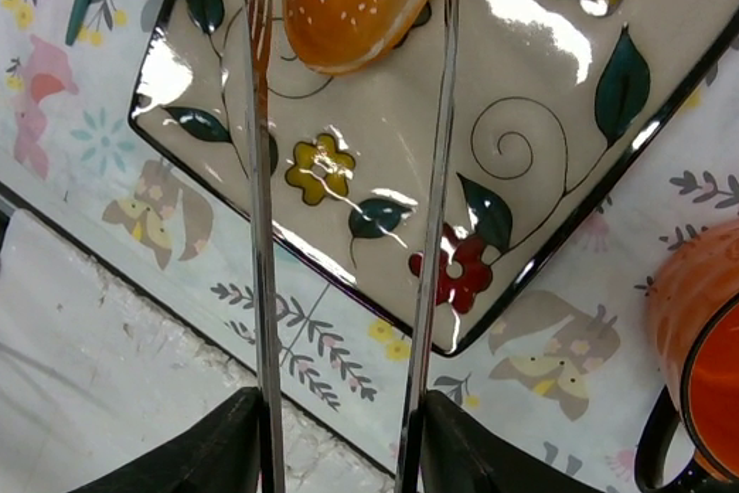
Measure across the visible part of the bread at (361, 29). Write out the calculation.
True size ≈ 5.2 cm
Edges: (285, 29), (409, 29)
Apparent size = 409 - 285 = 124 px
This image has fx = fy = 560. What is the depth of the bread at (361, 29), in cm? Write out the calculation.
Distance = focal length × true size / apparent size = 560 × 5.2 / 124 = 23.5 cm
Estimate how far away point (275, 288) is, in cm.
30.8
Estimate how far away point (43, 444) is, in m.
0.422
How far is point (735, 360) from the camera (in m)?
0.245
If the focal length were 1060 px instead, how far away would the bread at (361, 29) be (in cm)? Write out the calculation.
Distance = focal length × true size / apparent size = 1060 × 5.2 / 124 = 44.5 cm
